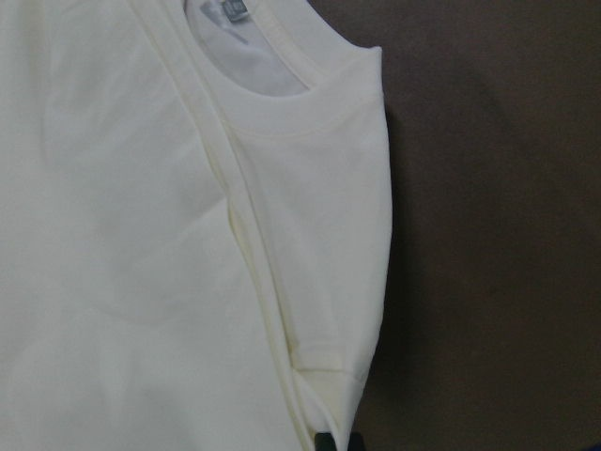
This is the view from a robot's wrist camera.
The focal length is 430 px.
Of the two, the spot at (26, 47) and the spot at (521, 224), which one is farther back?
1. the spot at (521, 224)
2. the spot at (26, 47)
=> 2.
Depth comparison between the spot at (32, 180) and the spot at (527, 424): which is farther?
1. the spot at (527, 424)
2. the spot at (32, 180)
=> 2.
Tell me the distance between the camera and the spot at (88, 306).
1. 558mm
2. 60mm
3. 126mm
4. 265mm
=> 4.
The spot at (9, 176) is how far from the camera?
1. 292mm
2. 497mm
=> 1.
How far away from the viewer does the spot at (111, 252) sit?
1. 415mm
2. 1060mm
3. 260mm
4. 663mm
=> 3.
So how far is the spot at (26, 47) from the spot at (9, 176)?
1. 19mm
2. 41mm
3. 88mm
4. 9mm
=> 3.
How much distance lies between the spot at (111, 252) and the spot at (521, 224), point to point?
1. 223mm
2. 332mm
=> 1.
